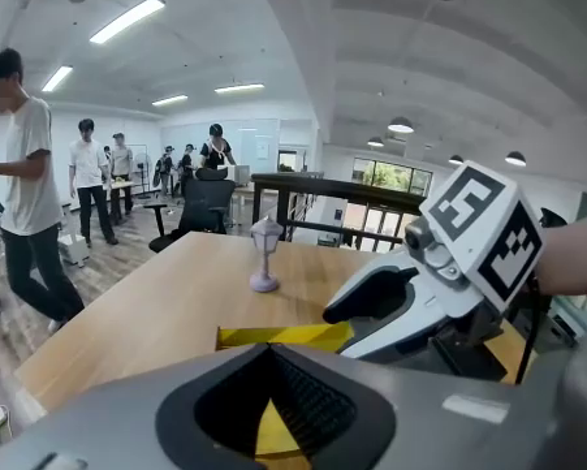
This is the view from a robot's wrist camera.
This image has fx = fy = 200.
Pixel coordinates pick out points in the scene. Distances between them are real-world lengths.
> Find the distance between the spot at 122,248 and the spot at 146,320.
The distance from the spot at 122,248 to the spot at 146,320 is 2.78 meters.
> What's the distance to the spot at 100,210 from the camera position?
From the viewpoint of this photo, the spot at 100,210 is 2.23 meters away.
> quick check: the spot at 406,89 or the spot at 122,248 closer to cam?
Depth-wise, of the spot at 406,89 and the spot at 122,248, the nearer is the spot at 122,248.
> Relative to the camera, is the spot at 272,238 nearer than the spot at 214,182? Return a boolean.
true
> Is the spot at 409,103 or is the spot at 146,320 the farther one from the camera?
Of the pair the spot at 409,103 and the spot at 146,320, the one farther out is the spot at 409,103.
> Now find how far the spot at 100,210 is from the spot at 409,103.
Taking depth into account, the spot at 409,103 and the spot at 100,210 are 6.75 meters apart.
